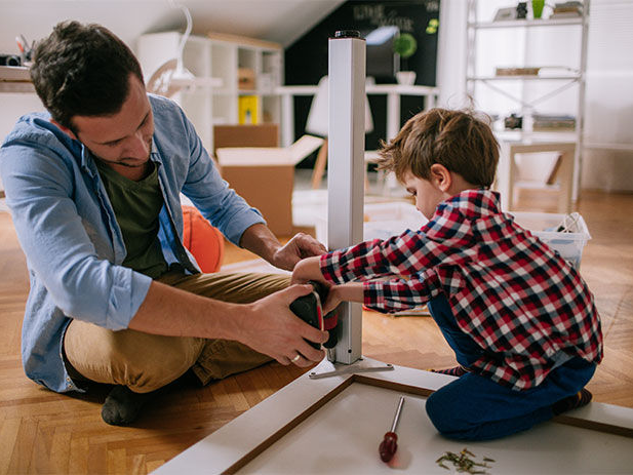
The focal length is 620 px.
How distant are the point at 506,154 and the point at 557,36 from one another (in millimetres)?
1966

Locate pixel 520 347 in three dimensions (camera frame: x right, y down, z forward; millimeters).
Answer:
(314, 169, 953)

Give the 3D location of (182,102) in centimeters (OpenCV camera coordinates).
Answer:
(-87, -88, 404)

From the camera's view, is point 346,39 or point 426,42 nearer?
point 346,39

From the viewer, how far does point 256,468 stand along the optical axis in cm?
91

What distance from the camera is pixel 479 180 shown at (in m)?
1.03

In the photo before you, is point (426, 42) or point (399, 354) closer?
point (399, 354)

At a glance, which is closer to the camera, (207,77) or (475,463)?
(475,463)

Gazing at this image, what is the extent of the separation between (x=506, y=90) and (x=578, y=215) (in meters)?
2.94

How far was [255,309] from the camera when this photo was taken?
95cm

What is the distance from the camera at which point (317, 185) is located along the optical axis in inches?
154

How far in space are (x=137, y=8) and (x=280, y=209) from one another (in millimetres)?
1839

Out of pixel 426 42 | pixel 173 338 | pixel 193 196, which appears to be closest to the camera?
pixel 173 338

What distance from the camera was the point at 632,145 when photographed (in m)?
3.93

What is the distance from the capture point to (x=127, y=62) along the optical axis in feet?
3.11

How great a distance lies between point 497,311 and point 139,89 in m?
0.65

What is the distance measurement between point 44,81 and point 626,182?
3.93 metres

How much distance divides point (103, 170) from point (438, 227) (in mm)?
609

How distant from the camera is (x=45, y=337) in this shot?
1.15m

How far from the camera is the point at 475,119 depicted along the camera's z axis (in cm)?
106

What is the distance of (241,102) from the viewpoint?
477 cm

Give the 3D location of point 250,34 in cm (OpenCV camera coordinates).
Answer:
(-51, -158, 485)

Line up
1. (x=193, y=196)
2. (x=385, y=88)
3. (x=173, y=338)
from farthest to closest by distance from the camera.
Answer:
(x=385, y=88)
(x=193, y=196)
(x=173, y=338)
